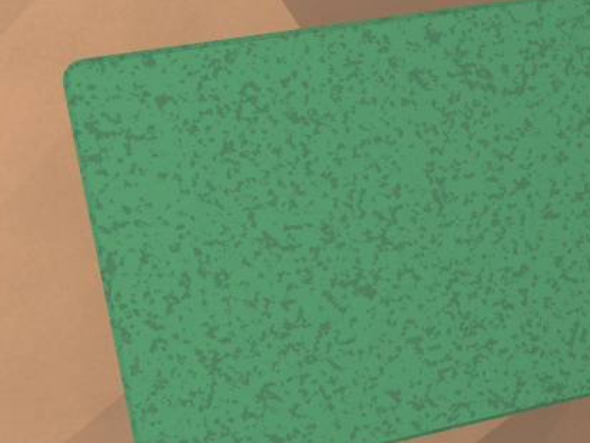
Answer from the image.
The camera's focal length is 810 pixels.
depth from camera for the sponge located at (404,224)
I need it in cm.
12.2
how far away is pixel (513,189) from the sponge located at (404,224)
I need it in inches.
0.7
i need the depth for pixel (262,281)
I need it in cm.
12.1
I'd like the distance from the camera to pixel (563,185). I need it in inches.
4.9
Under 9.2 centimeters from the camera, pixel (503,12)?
No
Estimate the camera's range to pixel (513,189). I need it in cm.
12.3
